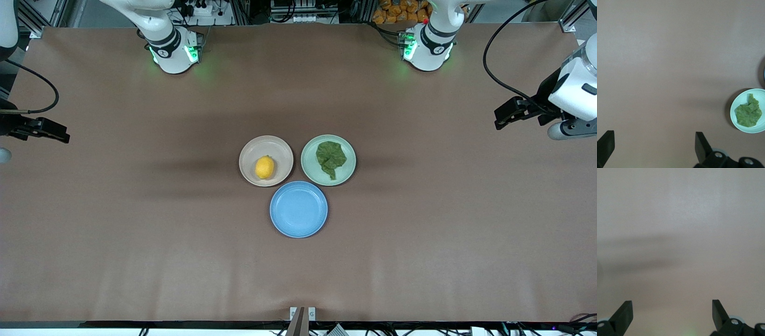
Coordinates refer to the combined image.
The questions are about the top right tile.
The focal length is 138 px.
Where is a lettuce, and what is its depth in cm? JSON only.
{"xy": [748, 114], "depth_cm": 59.2}
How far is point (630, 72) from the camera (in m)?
0.603
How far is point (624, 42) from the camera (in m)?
0.582
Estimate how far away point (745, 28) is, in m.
0.545
